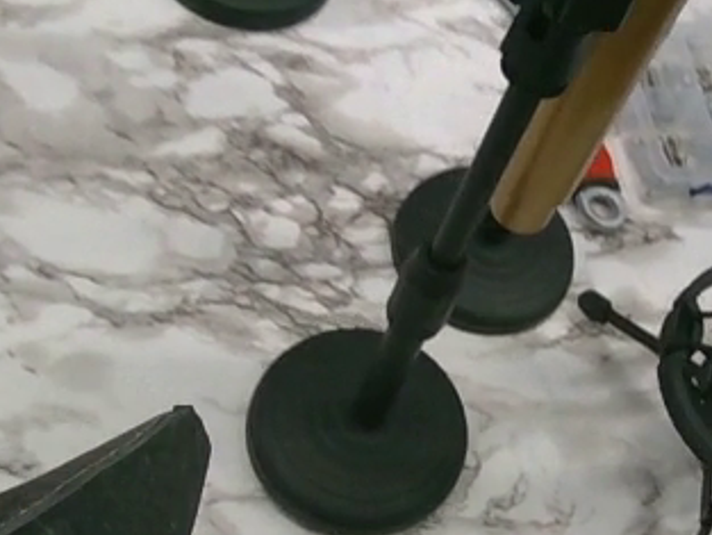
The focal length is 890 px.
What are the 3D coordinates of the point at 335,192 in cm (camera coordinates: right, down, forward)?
(-1.0, -4.3, 53.1)

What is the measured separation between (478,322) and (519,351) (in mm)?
30

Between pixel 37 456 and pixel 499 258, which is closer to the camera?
pixel 37 456

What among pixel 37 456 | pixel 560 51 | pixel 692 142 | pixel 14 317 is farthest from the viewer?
pixel 692 142

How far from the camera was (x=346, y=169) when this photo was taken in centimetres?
54.0

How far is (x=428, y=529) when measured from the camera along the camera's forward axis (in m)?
0.43

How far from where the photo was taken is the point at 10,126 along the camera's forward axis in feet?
1.69

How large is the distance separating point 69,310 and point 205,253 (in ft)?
0.24

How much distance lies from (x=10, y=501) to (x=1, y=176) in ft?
1.38

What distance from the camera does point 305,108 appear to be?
0.56m

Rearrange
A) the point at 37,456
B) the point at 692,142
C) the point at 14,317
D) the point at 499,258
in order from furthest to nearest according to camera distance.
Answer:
the point at 692,142, the point at 499,258, the point at 14,317, the point at 37,456

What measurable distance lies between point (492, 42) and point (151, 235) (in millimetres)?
274

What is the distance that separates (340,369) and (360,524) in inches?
3.09

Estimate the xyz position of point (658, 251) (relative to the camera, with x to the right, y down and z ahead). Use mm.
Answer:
(193, -11, 551)

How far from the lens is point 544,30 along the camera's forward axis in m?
0.23

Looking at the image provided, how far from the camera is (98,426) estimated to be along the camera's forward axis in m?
0.44

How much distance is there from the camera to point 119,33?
56.2 cm

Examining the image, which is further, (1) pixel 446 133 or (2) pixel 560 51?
(1) pixel 446 133

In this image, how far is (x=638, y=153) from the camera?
58.6cm

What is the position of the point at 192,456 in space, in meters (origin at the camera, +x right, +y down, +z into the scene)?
(-0.026, 0.031, 0.149)

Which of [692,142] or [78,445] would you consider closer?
[78,445]

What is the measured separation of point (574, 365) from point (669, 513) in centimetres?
9.8

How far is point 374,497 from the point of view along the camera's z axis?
1.393 feet
